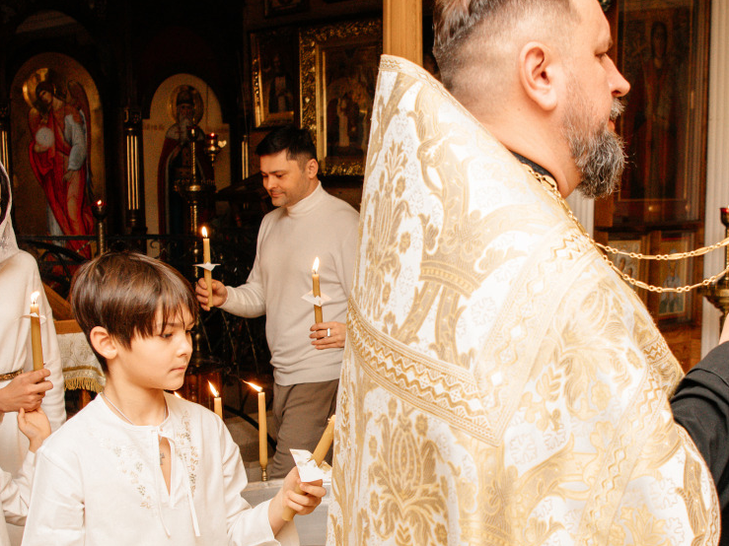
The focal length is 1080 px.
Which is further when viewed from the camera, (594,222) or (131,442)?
(594,222)

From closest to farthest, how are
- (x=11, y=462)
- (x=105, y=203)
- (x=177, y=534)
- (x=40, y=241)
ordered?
1. (x=177, y=534)
2. (x=11, y=462)
3. (x=40, y=241)
4. (x=105, y=203)

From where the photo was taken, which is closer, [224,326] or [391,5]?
[391,5]

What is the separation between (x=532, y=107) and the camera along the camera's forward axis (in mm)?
1439

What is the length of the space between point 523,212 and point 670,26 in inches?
206

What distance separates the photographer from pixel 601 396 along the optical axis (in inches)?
45.8

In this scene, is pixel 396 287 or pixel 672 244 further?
pixel 672 244

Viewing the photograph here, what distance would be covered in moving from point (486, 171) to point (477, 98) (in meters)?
0.22

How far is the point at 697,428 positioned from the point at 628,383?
160 millimetres

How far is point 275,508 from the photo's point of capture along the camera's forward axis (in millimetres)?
2167

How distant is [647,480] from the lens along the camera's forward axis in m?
1.16

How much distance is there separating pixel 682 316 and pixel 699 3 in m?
1.80

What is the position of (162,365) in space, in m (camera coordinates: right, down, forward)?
(-0.39, 0.18, 2.07)

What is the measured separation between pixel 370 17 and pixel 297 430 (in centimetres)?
429

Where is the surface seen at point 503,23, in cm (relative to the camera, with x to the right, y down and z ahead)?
(18, -33, 144)

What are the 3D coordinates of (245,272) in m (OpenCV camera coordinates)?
(-0.87, 0.00, 7.98)

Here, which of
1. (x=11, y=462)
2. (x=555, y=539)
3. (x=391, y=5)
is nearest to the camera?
(x=555, y=539)

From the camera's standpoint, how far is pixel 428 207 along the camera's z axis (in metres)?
1.29

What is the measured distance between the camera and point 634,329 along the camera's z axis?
4.08ft

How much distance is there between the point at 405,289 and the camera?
130 cm

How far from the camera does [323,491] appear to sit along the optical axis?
2164 millimetres

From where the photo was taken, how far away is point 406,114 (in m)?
1.35

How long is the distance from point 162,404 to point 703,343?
4806 millimetres
